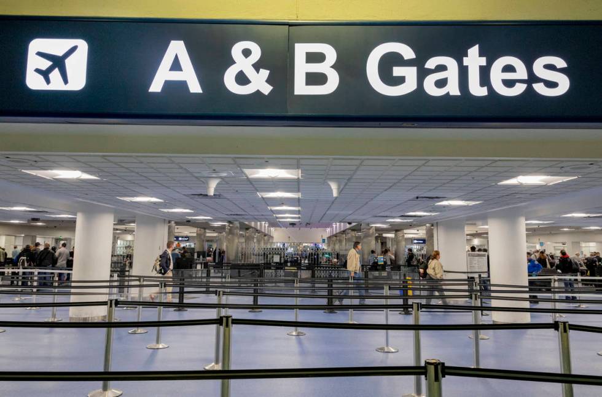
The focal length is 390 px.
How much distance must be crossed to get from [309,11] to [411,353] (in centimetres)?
603

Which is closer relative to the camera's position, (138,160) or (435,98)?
(435,98)

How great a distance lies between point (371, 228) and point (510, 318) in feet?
57.7

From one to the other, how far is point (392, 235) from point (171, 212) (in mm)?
36053

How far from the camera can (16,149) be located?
504 cm

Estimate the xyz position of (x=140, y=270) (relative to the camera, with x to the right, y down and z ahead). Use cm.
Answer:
(-721, 325, 1777)

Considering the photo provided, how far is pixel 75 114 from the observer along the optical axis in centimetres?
255

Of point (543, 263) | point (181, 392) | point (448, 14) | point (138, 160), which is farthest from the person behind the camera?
point (543, 263)

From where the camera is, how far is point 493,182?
7652 mm

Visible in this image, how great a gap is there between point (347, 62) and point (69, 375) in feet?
7.82

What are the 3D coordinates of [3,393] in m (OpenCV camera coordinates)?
(-3.64, 2.39, 4.83)

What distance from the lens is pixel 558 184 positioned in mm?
7781

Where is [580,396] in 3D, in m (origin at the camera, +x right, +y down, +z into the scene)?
(3.58, 2.53, 5.05)

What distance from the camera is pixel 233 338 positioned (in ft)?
25.5

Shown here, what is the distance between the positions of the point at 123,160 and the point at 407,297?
457 centimetres

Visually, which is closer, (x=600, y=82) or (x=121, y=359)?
(x=600, y=82)

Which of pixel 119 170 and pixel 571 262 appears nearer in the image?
pixel 119 170

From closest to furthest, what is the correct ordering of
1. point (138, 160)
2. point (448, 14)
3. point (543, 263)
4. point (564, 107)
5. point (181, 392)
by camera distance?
point (564, 107), point (448, 14), point (181, 392), point (138, 160), point (543, 263)

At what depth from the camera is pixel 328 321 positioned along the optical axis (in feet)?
33.0

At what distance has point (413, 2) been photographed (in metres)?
3.18

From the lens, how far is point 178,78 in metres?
2.57

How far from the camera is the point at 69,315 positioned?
459 inches

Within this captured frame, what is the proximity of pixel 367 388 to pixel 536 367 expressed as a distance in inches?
129
